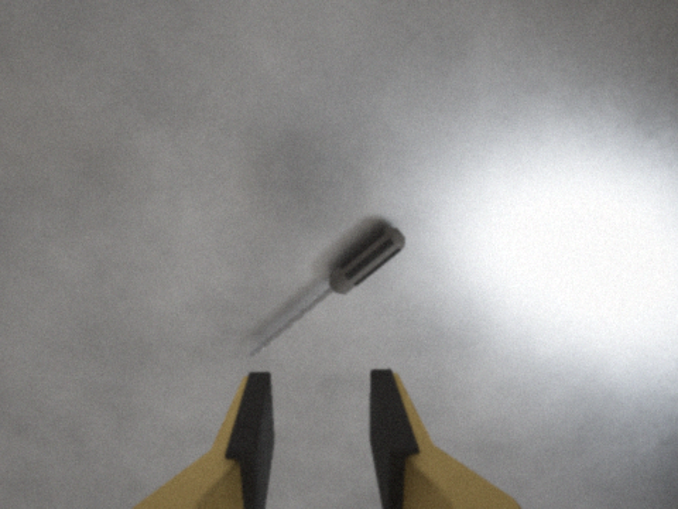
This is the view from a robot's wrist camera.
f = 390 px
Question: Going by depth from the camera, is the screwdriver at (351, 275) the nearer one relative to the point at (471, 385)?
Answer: Yes.

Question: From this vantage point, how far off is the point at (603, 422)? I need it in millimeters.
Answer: 247 mm.

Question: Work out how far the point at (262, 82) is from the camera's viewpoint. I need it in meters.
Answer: 0.156 m.

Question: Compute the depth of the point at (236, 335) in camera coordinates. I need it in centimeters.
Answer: 20.1 cm.

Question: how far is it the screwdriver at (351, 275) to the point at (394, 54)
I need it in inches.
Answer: 3.7 in.

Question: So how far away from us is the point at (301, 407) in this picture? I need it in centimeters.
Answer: 22.4 cm.

